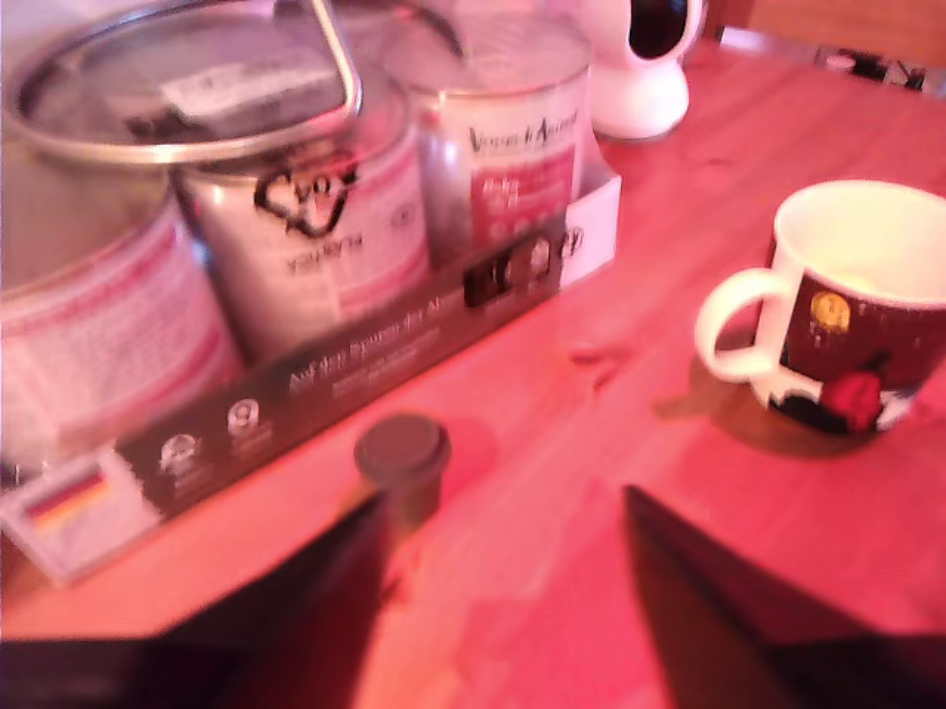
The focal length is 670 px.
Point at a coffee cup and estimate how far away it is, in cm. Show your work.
Pixel: (849, 343)
Opposite edges: (772, 407), (918, 190)
Size in pixels = √((918 - 772)² + (407 - 190)²) = 262 px
Physical size ≈ 10.7 cm
Distance = focal length × physical size / size in pixels = 670 × 10.7 / 262 = 27.4 cm
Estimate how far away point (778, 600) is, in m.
0.083
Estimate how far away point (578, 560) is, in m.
0.252
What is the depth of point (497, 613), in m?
0.239
